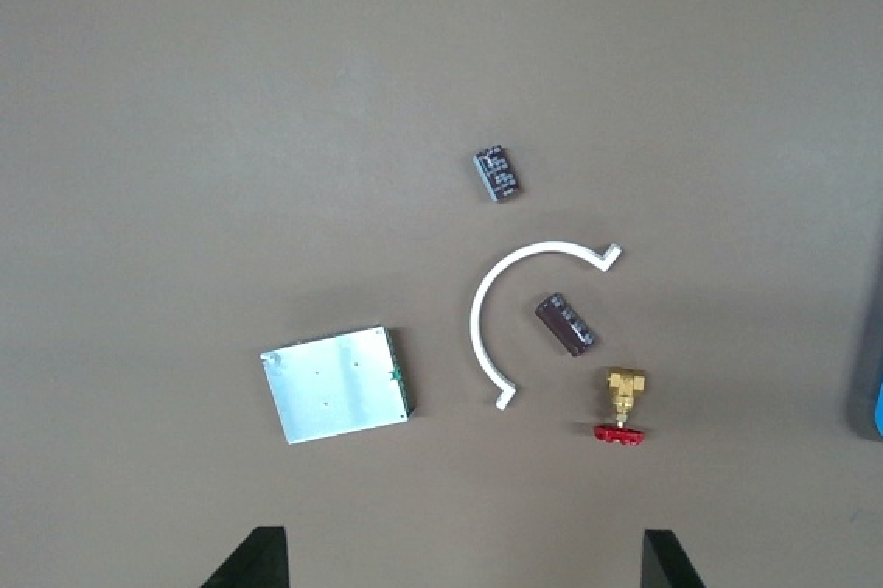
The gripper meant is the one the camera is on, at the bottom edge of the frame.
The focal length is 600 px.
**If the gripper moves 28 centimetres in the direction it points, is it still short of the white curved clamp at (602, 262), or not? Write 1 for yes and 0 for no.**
1

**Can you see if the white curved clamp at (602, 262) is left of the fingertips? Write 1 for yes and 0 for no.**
0

